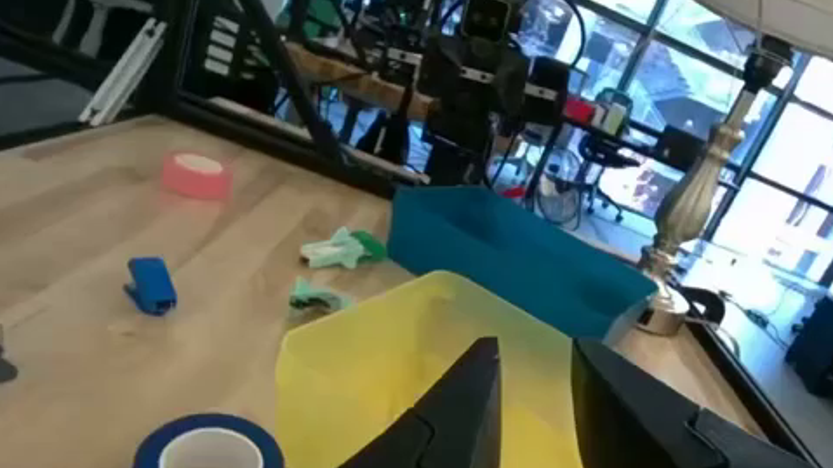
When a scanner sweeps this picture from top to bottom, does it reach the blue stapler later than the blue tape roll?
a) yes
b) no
b

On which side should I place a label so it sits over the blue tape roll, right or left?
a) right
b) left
b

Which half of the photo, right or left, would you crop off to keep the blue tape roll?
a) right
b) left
a

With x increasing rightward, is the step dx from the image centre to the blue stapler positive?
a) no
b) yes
a

